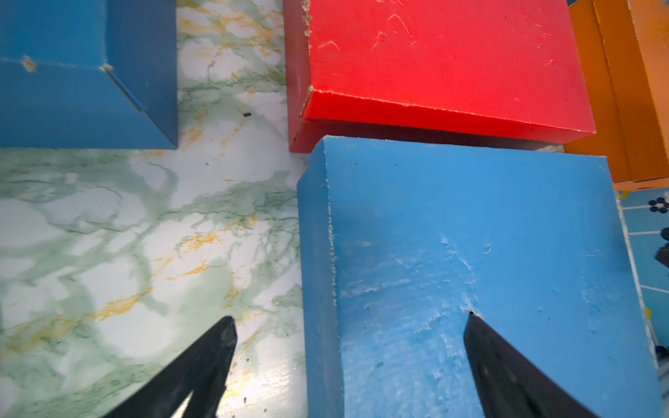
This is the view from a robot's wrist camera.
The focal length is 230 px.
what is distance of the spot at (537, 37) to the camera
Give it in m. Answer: roughly 0.246 metres
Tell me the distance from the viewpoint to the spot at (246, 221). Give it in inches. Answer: roughly 8.9 inches
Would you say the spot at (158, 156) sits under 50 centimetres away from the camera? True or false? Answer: true
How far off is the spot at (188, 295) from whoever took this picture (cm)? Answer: roughly 20.1 centimetres
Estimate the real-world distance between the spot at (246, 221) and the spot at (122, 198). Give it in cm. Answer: roughly 9.7 centimetres
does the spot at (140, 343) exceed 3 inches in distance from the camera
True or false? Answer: true
